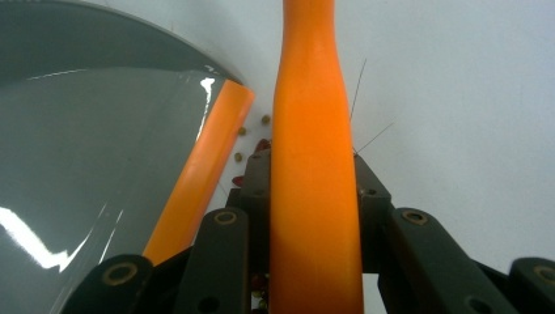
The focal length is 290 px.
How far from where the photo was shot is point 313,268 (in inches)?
2.68

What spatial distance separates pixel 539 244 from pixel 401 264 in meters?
0.123

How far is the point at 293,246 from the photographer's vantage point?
0.231ft

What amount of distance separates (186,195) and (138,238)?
31 mm

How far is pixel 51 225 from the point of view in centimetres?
13.7

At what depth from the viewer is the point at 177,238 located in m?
0.131

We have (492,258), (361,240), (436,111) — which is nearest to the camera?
(361,240)

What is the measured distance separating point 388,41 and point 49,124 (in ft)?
0.634

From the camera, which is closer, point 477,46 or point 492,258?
point 492,258

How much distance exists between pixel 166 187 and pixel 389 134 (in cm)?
11.8

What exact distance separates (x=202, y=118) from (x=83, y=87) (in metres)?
0.070

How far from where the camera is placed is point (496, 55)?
0.163 m

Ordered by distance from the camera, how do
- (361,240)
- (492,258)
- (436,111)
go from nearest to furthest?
(361,240), (492,258), (436,111)

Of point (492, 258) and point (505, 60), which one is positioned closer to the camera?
point (492, 258)

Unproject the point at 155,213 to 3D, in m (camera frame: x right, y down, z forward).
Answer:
(-0.060, 0.028, 0.139)

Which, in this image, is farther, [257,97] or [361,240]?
[257,97]

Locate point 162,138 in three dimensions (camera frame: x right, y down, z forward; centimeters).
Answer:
(-6.0, -1.0, 14.8)

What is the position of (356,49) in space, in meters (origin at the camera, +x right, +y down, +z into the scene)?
(0.046, -0.062, 0.163)

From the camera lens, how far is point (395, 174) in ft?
0.471

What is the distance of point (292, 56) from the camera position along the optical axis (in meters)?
0.089

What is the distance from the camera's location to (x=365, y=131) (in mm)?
150

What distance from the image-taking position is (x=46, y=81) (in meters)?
0.157
